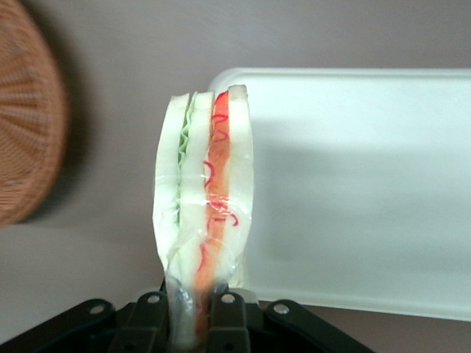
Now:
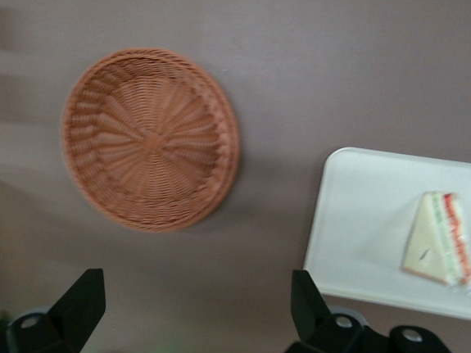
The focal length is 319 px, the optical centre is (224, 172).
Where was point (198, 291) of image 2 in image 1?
hidden
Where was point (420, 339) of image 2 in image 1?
on the gripper
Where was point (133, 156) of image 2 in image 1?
out of view
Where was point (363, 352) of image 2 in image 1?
on the gripper
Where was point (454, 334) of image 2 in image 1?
[444, 343]
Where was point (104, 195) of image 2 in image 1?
out of view
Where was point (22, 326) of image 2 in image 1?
on the gripper
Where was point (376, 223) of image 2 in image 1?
[304, 187]
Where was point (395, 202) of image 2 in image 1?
[327, 152]
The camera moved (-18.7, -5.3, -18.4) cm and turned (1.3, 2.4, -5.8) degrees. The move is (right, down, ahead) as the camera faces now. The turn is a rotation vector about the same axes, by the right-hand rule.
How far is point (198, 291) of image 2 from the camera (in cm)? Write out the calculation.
In image 1: hidden, so can't triangulate
Depth by eye: about 61.3 cm
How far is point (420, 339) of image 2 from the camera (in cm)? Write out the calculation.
In image 1: it moves with the camera, so can't triangulate
Depth by eye: about 9.2 cm
